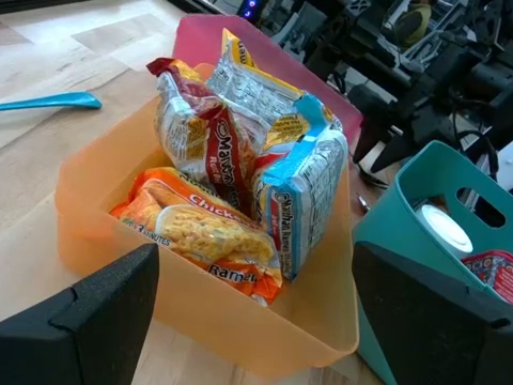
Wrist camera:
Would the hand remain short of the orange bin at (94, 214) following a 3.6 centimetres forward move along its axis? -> yes
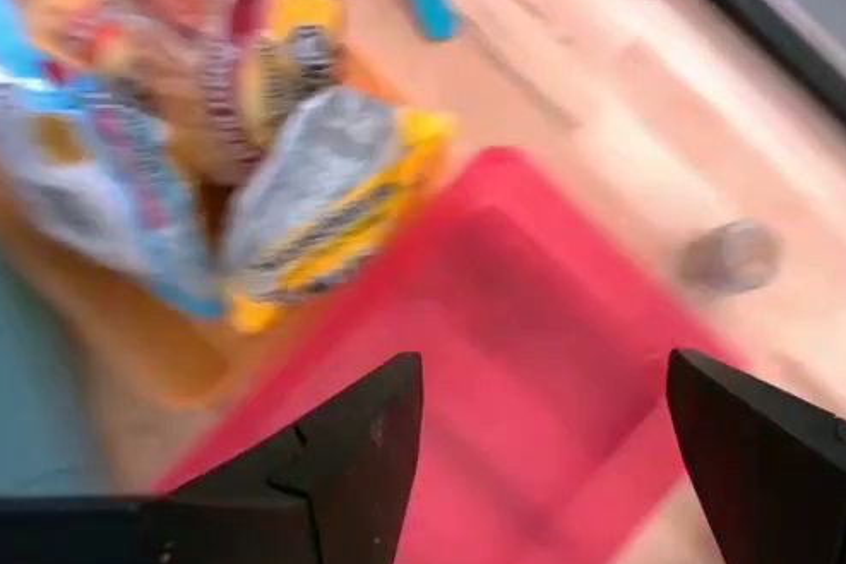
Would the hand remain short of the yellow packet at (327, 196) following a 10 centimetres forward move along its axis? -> yes
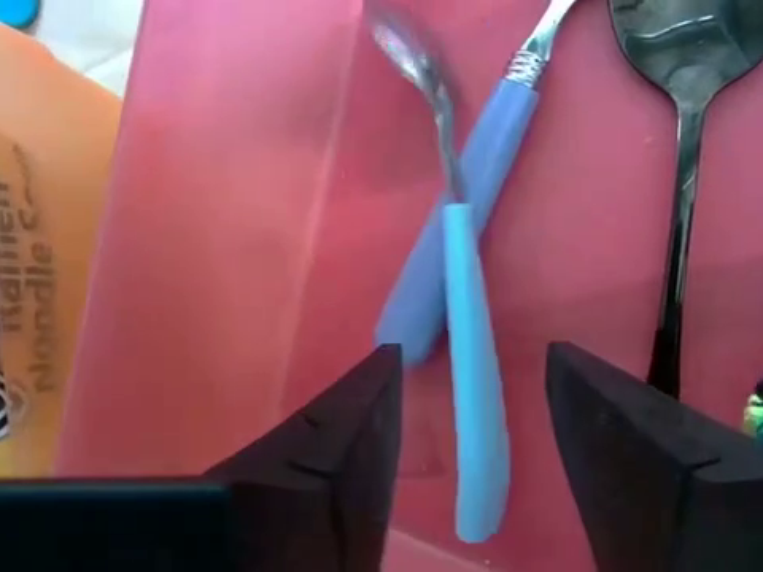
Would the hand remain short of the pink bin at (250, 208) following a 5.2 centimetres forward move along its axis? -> yes
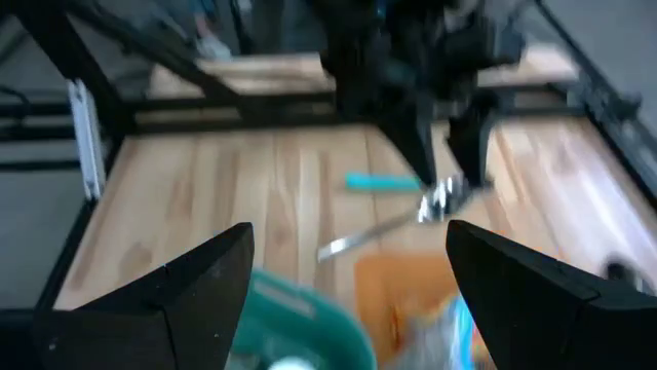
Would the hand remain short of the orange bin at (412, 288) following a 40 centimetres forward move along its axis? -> no
